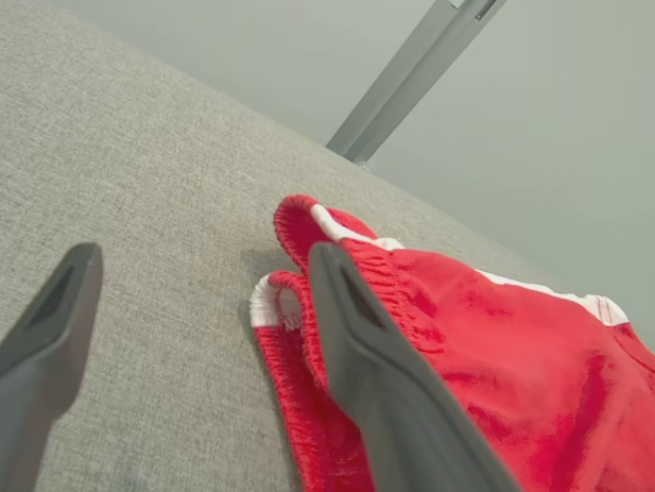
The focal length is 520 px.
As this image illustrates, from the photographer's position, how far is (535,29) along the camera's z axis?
622mm

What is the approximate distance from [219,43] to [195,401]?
1.670ft

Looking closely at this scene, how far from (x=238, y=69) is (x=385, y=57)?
167mm

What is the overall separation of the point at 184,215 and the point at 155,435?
103mm

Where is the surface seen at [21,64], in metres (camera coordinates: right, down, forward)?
(-0.146, -0.089, 0.226)

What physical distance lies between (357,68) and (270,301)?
1.577ft

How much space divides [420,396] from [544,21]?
0.635 meters

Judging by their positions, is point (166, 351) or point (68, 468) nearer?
point (68, 468)

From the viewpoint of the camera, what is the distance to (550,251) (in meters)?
0.807

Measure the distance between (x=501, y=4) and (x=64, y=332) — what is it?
631 millimetres

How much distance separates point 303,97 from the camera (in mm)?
640

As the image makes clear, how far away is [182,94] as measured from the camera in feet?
1.012

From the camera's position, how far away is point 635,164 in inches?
28.79

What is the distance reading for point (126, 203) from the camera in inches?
8.06

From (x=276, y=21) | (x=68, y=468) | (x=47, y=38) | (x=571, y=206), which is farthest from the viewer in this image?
(x=571, y=206)

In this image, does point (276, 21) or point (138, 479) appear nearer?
point (138, 479)

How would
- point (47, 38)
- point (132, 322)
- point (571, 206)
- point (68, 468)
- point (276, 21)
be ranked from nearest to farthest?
point (68, 468) < point (132, 322) < point (47, 38) < point (276, 21) < point (571, 206)

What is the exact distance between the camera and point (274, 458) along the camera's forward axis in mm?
169

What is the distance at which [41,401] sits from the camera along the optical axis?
0.230ft

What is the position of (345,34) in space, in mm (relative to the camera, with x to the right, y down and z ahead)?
(20, -234, 598)

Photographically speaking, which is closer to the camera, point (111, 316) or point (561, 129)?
point (111, 316)

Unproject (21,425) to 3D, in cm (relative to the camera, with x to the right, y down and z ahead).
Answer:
(-4.1, 2.5, 6.4)

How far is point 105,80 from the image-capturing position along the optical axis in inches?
10.33
